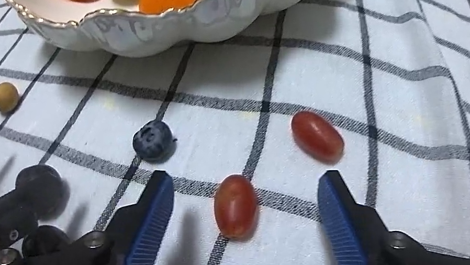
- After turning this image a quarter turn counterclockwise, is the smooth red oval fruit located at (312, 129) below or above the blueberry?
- above
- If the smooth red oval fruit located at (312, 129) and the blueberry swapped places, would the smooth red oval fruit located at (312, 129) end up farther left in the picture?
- yes
